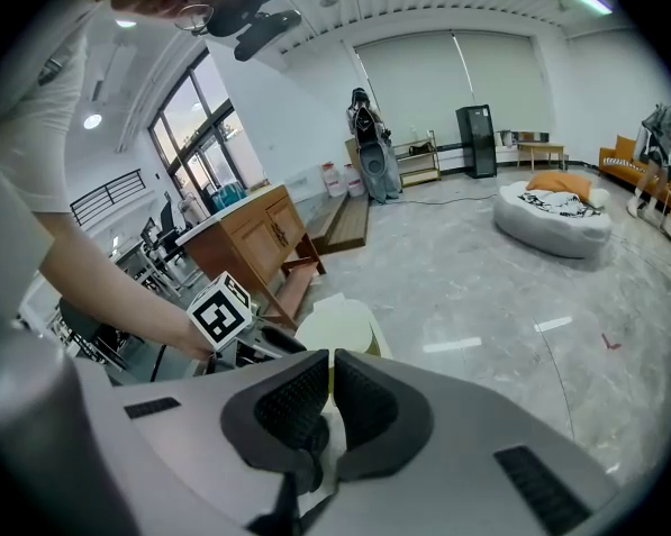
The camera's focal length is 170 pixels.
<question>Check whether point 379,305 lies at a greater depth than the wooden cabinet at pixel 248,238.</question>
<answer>yep</answer>
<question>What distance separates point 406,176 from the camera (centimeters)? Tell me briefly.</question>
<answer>The distance from the camera to point 406,176 is 246.4 centimeters.</answer>
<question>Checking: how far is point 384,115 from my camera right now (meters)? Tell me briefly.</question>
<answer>In camera coordinates, point 384,115 has a depth of 2.215 meters.</answer>
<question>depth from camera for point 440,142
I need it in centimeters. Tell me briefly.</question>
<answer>Point 440,142 has a depth from the camera of 227.7 centimeters.</answer>
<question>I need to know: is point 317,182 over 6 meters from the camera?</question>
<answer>nope</answer>
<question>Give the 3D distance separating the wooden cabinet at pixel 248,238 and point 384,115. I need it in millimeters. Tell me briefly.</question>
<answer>The distance from the wooden cabinet at pixel 248,238 to point 384,115 is 3090 millimeters.</answer>
